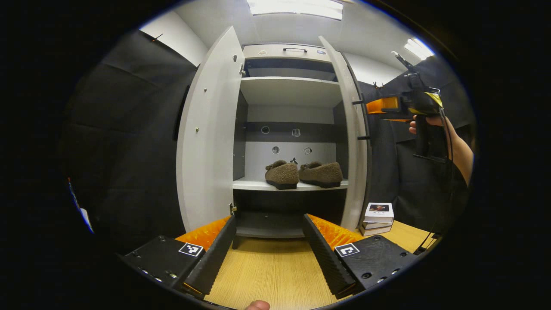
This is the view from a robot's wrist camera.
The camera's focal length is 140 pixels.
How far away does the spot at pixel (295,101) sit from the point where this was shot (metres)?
0.654 m.

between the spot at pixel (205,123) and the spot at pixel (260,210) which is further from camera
The spot at pixel (260,210).

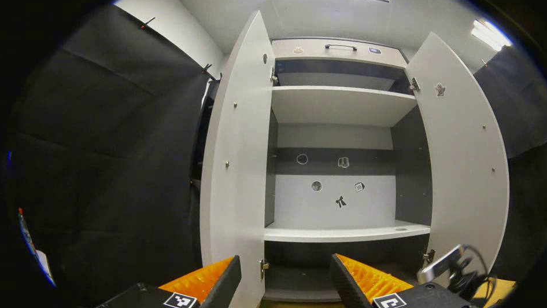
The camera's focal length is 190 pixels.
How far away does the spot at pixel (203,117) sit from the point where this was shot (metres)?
1.059 m.

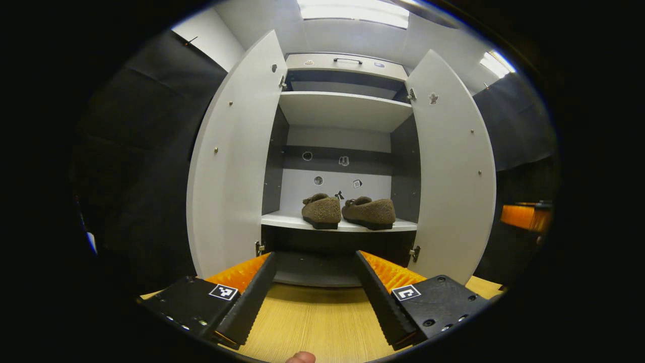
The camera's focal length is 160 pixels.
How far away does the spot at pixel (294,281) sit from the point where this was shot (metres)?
0.428 m.

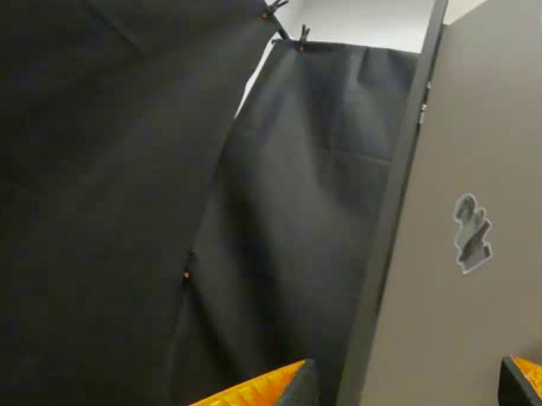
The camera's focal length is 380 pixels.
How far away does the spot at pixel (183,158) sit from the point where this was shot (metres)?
0.791 m.

